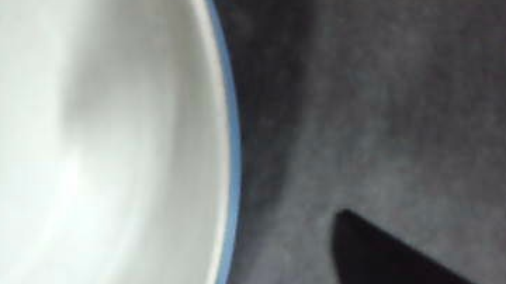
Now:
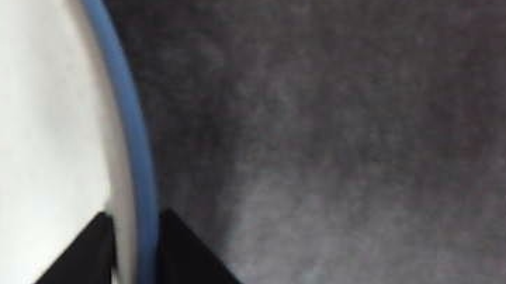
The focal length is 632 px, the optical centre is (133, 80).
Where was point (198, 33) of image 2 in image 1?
[232, 1]
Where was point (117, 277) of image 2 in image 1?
moved
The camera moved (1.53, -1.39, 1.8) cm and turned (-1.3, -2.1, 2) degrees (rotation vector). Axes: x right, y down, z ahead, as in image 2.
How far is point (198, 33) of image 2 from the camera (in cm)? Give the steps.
Match in image 1: (232, 1)
Lens distortion: small
Without the rotation = (232, 1) rotated by (1.3, 2.1, -2) degrees = (253, -18)
Shift in x = 253 - 198 = 55 px
Pixels from centre = 253 - 133 = 120 px
Depth = (focal length × move right - pixels from centre × move ahead) / shift = (632 × 1.53 - 120 × 1.8) / 55 = (966.96 - 216) / 55 = 750.96 / 55 = 13.7 cm
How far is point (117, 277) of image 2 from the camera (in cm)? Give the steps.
Match in image 1: it moved, so can't triangulate
Depth ≈ 10.9 cm
